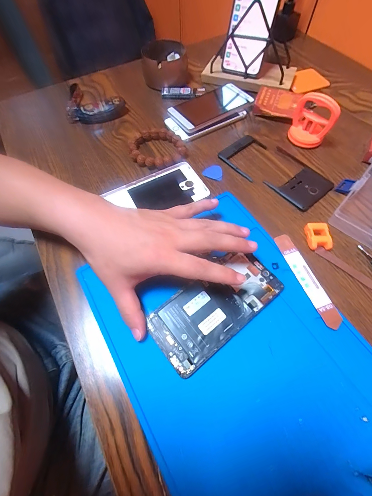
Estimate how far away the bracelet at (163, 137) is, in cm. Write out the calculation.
Edges: (128, 148), (186, 148)
Physical size parallel to the image plane ≈ 9.1 cm
Size in pixels = 186 − 128 = 58 px
Focal length ≈ 240 px
Depth = focal length × physical size ÷ size in pixels = 240 × 9.1 ÷ 58 = 37.7 cm
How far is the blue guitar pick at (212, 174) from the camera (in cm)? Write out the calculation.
Edges: (202, 173), (222, 173)
Physical size parallel to the image plane ≈ 3.1 cm
Size in pixels = 222 − 202 = 20 px
Depth = focal length × physical size ÷ size in pixels = 240 × 3.1 ÷ 20 = 37.2 cm
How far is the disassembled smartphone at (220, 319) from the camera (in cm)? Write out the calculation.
Edges: (162, 352), (260, 263)
Physical size parallel to the image plane ≈ 14.6 cm
Size in pixels = √((260 − 162)² + (352 − 263)²) = 132 px
Depth = focal length × physical size ÷ size in pixels = 240 × 14.6 ÷ 132 = 26.5 cm
